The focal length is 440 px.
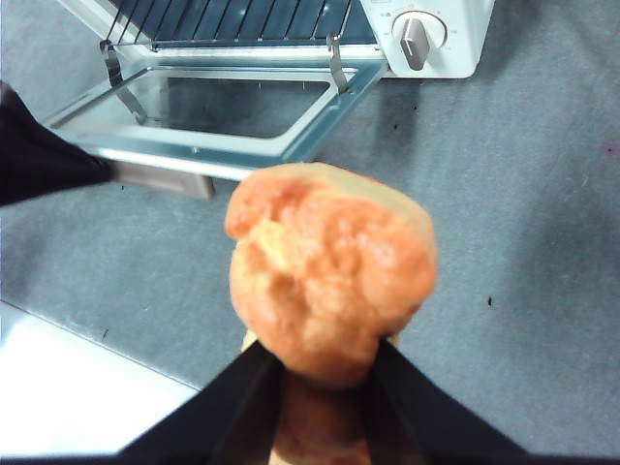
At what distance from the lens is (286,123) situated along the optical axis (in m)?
0.419

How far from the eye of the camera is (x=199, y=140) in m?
0.290

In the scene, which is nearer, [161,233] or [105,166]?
[105,166]

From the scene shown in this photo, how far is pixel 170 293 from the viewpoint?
0.410m

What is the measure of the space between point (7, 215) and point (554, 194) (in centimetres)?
60.6

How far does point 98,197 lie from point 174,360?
0.735 ft

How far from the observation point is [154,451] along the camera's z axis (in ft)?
0.220

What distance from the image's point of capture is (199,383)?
14.48 inches

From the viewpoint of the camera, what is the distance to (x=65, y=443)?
0.405 meters

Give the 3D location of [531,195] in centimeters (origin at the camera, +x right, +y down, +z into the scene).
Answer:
(15.0, -2.5, 30.9)

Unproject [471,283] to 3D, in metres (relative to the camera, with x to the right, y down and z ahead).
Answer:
(0.107, 0.037, 0.307)

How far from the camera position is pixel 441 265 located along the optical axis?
31.9 centimetres

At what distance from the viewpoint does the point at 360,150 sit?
0.376 metres

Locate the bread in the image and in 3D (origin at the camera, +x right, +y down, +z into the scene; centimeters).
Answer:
(329, 266), at (0.2, 0.7, 9.0)

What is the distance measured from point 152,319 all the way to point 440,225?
27.3 centimetres

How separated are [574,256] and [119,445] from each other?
391 millimetres

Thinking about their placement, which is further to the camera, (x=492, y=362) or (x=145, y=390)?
(x=145, y=390)
